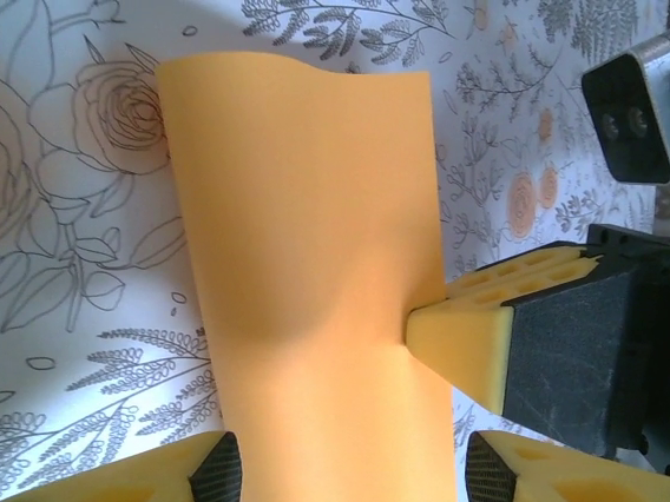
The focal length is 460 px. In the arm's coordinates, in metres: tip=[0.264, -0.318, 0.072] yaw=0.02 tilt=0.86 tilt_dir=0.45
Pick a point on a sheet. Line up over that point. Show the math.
Sheet: pixel (308, 236)
Where the gripper would land: (230, 396)
Gap right in the image ≈ 0.018 m
Gap up in the image ≈ 0.043 m
Image right, in the arm's axes = (cos(yaw), sin(yaw)) = (cos(0.02), sin(0.02)) = (1.000, 0.020)
Image up, in the arm's axes = (-sin(yaw), cos(yaw)) = (-0.020, 1.000)
Move = gap right × image right + gap up × image up = 0.018 × (1.000, 0.020) + 0.043 × (-0.020, 1.000) = (0.017, 0.043) m
New position = tip + move = (0.264, -0.318) + (0.017, 0.043) = (0.281, -0.275) m
Length of the move = √(0.017² + 0.043²) = 0.046 m
Lined up already (within 0.02 m)? 0.046 ≥ 0.02, so no
